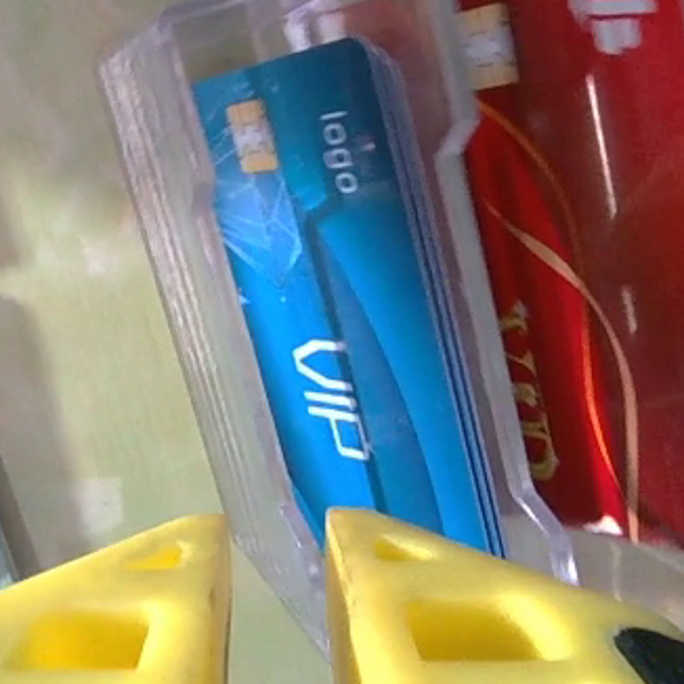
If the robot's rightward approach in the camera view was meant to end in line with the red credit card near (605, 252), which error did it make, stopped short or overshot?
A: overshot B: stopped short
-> B
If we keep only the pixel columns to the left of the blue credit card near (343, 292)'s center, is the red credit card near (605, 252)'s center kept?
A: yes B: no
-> B
